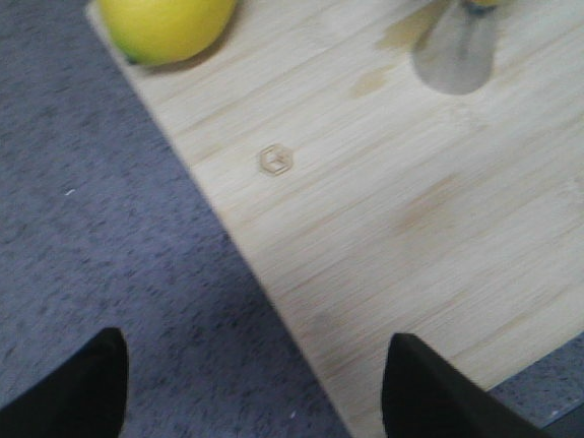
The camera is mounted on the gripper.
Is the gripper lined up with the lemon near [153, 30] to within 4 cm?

No.

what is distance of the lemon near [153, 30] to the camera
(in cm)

23.0 cm.

